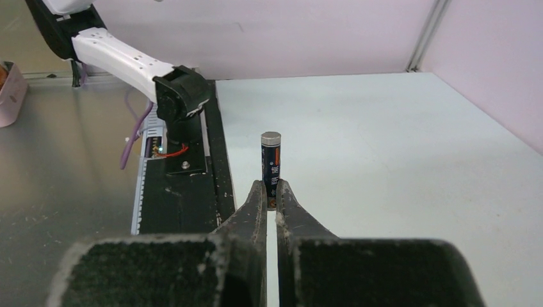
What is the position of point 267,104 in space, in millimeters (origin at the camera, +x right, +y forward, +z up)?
(-16, 682, 124)

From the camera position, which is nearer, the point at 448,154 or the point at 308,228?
the point at 308,228

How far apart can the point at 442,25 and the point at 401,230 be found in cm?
74.4

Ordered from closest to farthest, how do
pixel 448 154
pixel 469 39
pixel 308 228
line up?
pixel 308 228
pixel 448 154
pixel 469 39

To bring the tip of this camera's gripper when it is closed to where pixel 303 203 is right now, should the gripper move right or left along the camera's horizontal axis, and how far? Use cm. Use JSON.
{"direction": "right", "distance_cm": 5.1}

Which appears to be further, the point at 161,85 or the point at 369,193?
the point at 369,193

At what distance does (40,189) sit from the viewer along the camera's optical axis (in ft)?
1.469

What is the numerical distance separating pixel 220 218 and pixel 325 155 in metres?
0.247

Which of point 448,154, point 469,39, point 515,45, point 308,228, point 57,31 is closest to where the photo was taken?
point 308,228

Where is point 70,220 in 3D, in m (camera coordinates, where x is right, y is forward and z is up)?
(-0.307, 0.410, -0.100)

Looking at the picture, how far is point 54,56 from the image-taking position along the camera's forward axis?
2.321ft

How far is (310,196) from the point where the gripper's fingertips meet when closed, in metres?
0.346

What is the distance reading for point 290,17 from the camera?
0.770 metres

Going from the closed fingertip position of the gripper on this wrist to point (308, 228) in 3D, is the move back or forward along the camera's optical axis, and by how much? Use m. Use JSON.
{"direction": "back", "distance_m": 0.067}

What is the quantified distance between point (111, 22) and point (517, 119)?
1.038m

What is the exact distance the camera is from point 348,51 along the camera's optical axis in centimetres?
88.8

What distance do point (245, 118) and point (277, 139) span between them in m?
0.513

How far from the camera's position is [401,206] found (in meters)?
0.483

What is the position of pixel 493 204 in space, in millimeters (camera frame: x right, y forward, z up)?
(406, 503, -93)

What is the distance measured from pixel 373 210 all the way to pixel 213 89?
0.491m

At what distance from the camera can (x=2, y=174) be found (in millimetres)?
463

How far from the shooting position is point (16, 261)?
0.363 metres

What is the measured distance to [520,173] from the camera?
573 mm

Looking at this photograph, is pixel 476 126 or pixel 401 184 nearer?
pixel 401 184

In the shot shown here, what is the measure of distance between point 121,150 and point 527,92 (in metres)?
0.920

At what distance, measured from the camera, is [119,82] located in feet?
2.289

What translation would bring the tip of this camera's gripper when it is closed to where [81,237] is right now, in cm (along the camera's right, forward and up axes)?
(-27.6, 24.4, -10.3)
